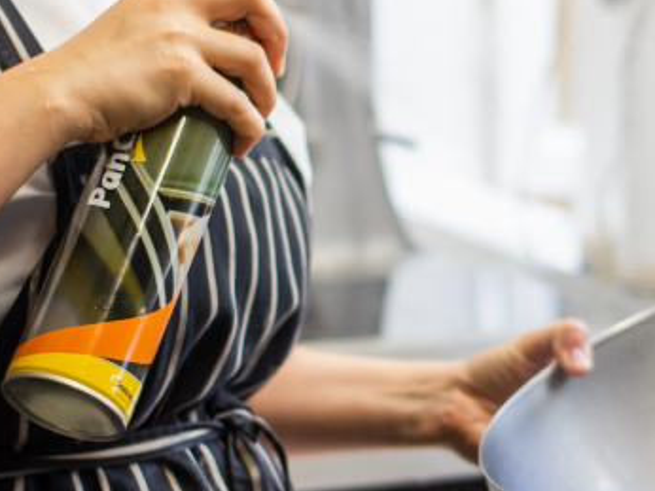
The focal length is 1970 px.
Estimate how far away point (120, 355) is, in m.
0.993
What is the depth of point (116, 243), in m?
1.002
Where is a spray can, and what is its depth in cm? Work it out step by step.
Location: (120, 275)
Edges: (52, 427), (233, 25)
Size in pixels = √((233 − 52)² + (427 − 25)²) = 441 px
Physical size ≈ 22.5 cm
Distance from the camera = focal length × physical size ÷ size in pixels = 1970 × 22.5 ÷ 441 = 100.5 cm
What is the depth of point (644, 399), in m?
1.256
